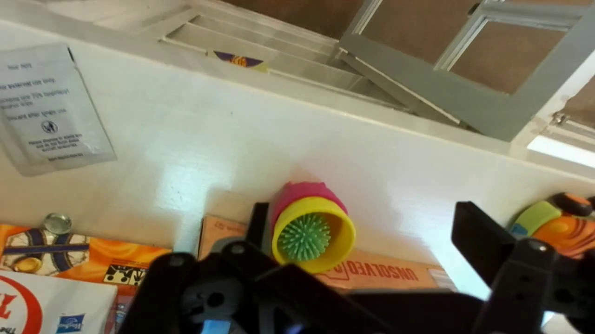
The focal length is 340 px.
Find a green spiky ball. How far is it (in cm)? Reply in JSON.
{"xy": [304, 237], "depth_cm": 25.8}
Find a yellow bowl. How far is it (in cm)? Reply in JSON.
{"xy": [319, 205], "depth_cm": 23.1}
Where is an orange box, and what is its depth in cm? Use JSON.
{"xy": [370, 270], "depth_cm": 29.6}
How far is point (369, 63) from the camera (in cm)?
91.7
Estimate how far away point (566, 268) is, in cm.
11.2
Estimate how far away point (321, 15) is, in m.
1.213
